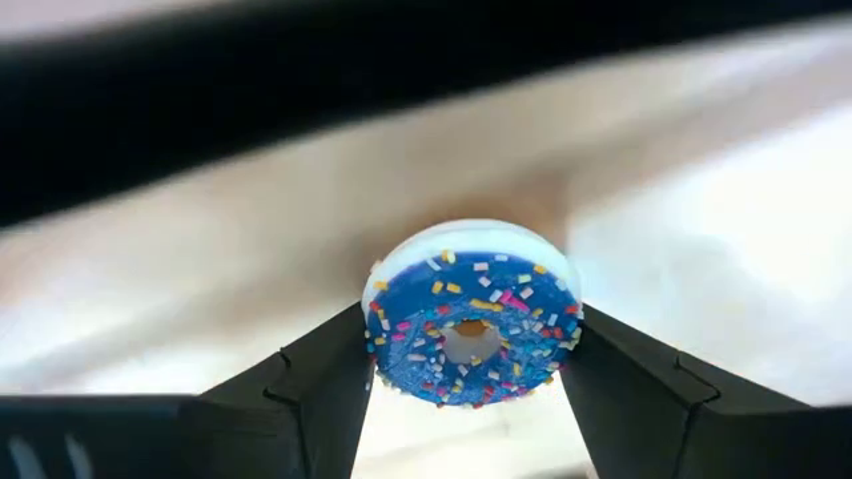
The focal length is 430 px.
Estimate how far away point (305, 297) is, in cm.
11.0
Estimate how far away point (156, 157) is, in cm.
9.1
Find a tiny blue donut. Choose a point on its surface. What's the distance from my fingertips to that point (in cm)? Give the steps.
Where the fingertips would meet: at (469, 319), depth: about 11.0 cm
Tiny blue donut: at (471, 305), depth: about 8.6 cm
Forward = object depth - fingertip depth = 8.6 - 11.0 = -2.4 cm
Right of the fingertips: about -0.2 cm
Down from the fingertips: about -0.7 cm
Total distance = sqrt(forward^2 + right^2 + down^2) = sqrt((-2.4)^2 + (-0.2)^2 + (-0.7)^2) = 2.5 cm
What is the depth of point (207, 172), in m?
0.091
